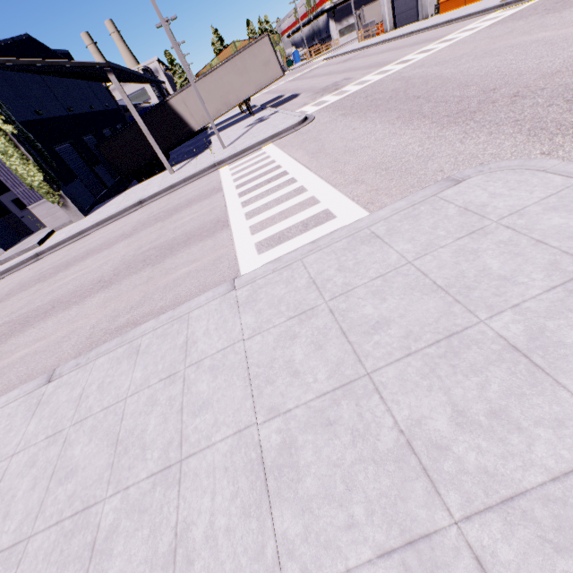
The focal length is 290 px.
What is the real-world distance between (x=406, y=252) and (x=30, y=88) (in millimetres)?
25223

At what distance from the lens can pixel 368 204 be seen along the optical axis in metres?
6.02

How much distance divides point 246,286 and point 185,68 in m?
14.8

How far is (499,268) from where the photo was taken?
3.26m

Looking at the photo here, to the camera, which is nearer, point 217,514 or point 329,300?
point 217,514

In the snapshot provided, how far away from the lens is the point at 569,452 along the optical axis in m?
1.93

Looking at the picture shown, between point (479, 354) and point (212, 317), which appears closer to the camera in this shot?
point (479, 354)

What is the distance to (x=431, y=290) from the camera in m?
3.38

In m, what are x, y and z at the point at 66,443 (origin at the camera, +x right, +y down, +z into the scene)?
(-2.86, 2.05, 3.73)

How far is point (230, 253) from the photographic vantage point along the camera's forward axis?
6.70 m

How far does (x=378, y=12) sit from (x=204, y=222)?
58046 millimetres

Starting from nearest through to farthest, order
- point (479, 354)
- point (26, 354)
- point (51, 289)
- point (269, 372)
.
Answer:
point (479, 354)
point (269, 372)
point (26, 354)
point (51, 289)

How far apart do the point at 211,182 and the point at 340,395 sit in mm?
12060

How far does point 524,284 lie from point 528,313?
0.41 metres

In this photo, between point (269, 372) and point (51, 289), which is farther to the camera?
point (51, 289)

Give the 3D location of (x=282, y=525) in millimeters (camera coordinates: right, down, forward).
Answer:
(-31, 1856, 2229)

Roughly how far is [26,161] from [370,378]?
64.5 ft

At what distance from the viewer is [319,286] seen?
4.21 metres

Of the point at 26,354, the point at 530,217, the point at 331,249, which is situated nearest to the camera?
the point at 530,217

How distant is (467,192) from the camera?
4555mm

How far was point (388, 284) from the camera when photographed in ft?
12.2

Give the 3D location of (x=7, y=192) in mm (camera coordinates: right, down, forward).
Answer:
(-16457, -5574, 16906)

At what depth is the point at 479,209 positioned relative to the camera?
414 centimetres
